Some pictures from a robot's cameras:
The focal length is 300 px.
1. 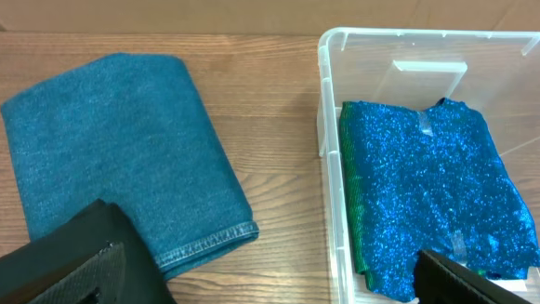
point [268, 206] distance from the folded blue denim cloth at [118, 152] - 7 inches
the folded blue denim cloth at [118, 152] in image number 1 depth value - 14 inches
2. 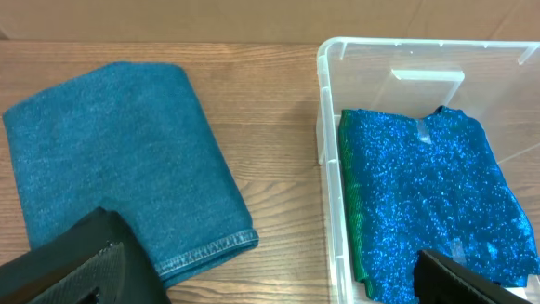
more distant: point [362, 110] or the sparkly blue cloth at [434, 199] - point [362, 110]
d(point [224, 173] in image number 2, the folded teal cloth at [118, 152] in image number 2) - 5 inches
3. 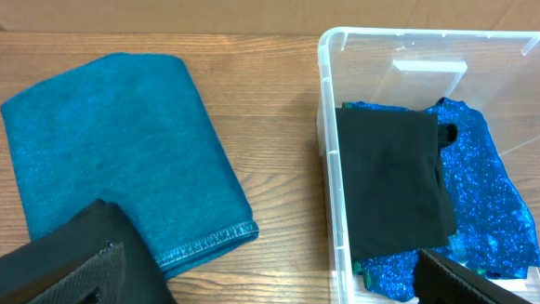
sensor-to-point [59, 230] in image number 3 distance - 11 inches
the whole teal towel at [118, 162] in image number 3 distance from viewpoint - 13 inches
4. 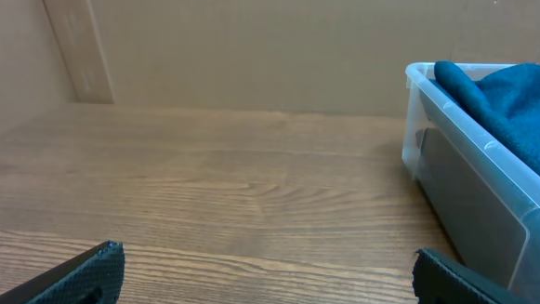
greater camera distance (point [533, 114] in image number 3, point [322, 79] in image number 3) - point [533, 114] in image number 3
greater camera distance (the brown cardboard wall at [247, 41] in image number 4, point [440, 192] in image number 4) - the brown cardboard wall at [247, 41] in image number 4
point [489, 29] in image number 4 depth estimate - 20 inches
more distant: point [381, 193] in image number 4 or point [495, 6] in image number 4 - point [495, 6] in image number 4
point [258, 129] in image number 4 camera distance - 22 inches
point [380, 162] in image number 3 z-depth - 13 inches
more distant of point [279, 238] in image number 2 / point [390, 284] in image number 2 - point [279, 238] in image number 2
